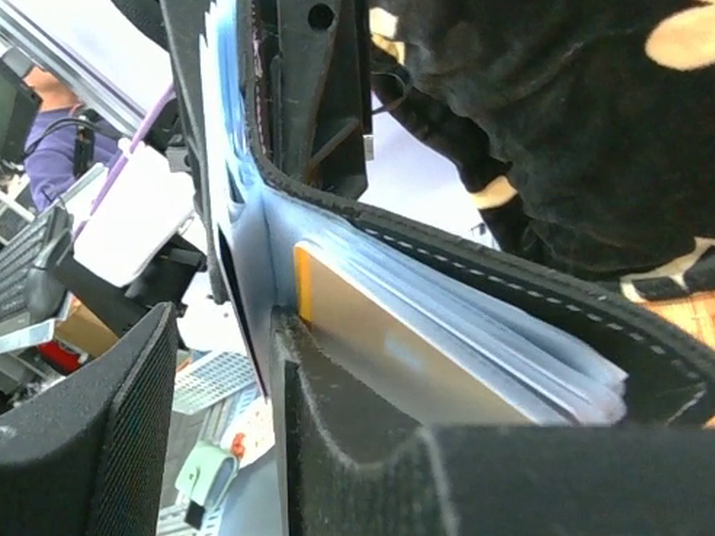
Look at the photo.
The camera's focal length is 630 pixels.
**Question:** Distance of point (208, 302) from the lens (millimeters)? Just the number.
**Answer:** 498

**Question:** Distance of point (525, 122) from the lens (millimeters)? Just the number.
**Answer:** 487

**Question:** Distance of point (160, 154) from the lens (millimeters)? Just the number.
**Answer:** 363

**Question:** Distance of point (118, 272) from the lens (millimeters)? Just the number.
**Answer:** 471

